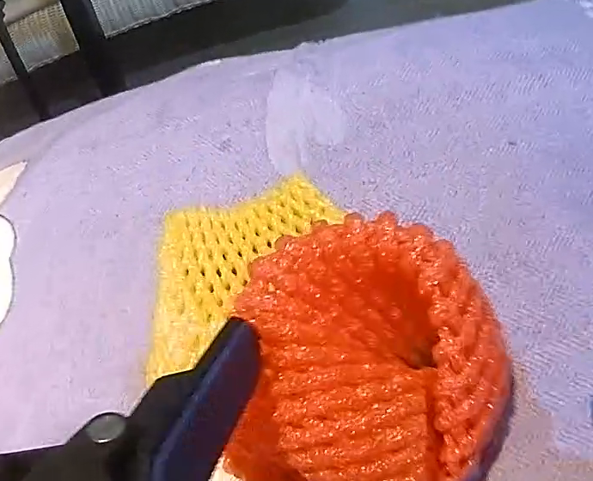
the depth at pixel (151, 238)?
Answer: Maybe 21.5 cm.
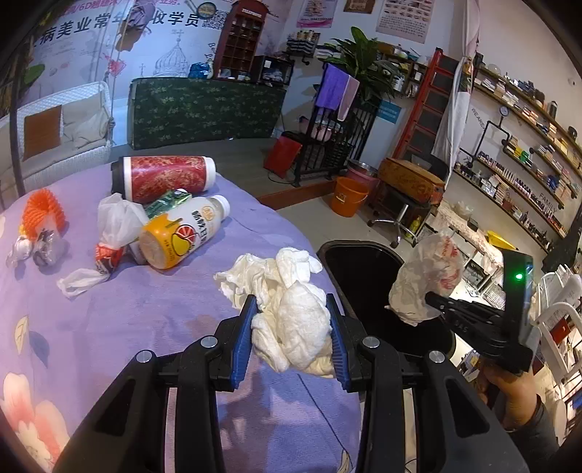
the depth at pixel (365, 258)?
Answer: Maybe 47.1 cm.
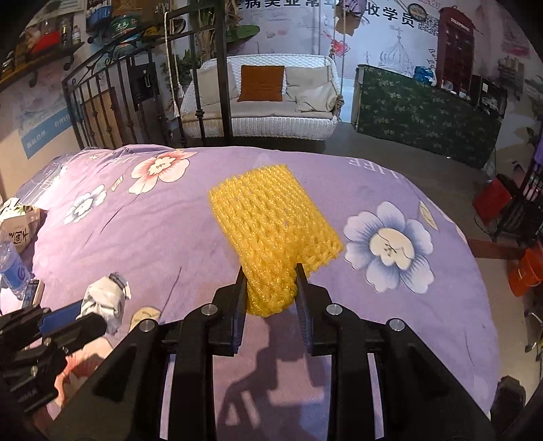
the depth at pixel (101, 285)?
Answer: Maybe 11.0 cm.
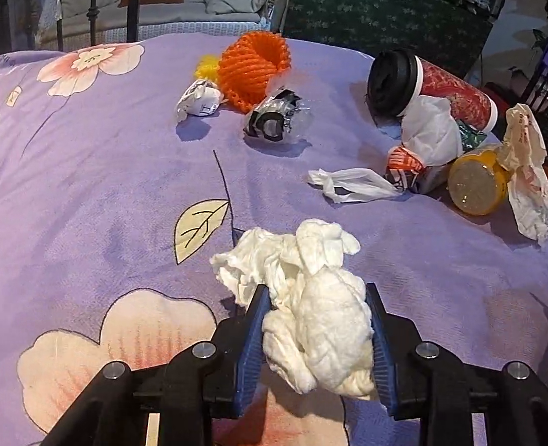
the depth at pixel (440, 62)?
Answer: Maybe 221.4 cm.
